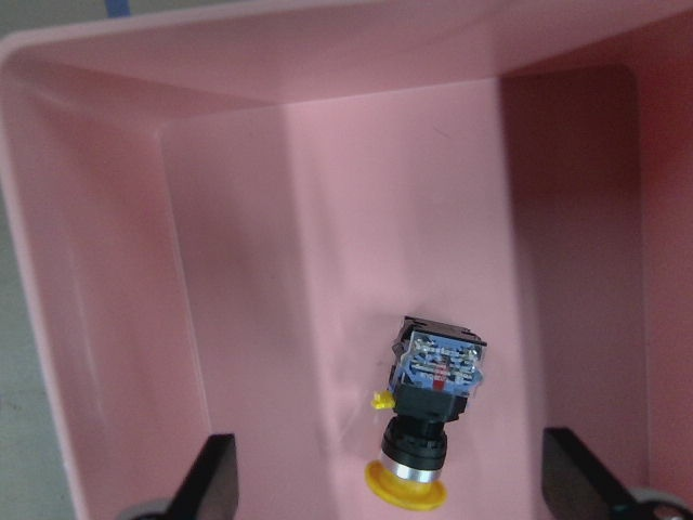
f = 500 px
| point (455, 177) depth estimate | 23.2 centimeters |
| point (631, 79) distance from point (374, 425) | 20.2 centimeters |
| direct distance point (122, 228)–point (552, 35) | 17.0 centimeters |
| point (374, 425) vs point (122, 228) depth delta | 6.2 centimeters |
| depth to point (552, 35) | 17.8 centimeters |
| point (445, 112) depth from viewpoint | 22.8 centimeters |
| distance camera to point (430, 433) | 22.0 centimeters |
